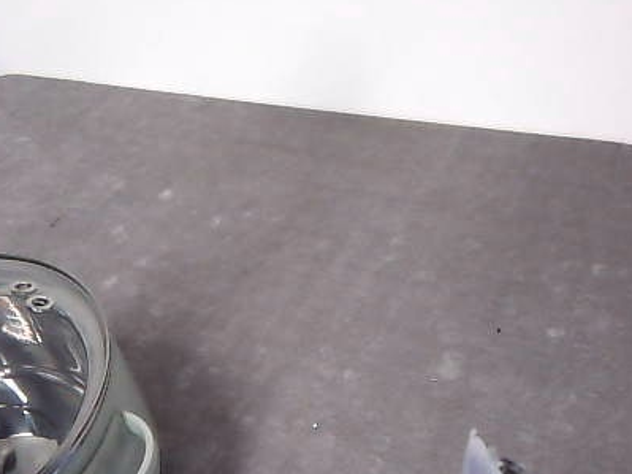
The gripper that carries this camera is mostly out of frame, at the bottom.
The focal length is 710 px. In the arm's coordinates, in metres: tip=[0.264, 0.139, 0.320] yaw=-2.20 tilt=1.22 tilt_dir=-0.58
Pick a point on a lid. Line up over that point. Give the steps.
Lid: at (15, 366)
Where the gripper would land: below the picture
Gap right in the picture ~ -0.179 m
Gap up in the picture ~ 0.263 m
Picture right, in the arm's axes = (cos(yaw), sin(yaw)) = (cos(-2.20), sin(-2.20)) = (-0.589, -0.808)
Picture up, in the arm's axes = (-sin(yaw), cos(yaw)) = (0.808, -0.589)
Move = gap right * picture right + gap up * picture up = -0.179 * (-0.589, -0.808) + 0.263 * (0.808, -0.589) = (0.318, -0.010) m
New position = tip + move = (0.264, 0.139) + (0.318, -0.010) = (0.582, 0.129) m
Distance to move = sqrt(0.318**2 + (-0.010)**2) = 0.318 m
Lined up to begin with (within 0.02 m)? 0.318 >= 0.02, so no
